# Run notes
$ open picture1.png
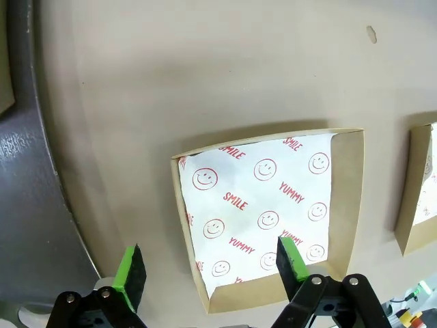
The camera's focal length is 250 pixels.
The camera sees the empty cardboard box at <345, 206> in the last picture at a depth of 0.188 m.
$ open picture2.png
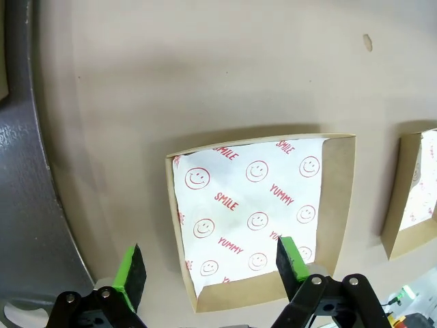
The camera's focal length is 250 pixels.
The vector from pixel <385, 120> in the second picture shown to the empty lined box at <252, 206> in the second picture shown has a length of 0.154 m.
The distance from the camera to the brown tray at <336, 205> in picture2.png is 0.193 m.
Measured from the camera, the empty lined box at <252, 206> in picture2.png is 0.200 m away.
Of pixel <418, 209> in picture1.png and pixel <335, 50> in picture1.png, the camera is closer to pixel <335, 50> in picture1.png.
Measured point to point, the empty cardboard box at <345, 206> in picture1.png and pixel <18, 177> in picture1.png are 0.280 m apart.
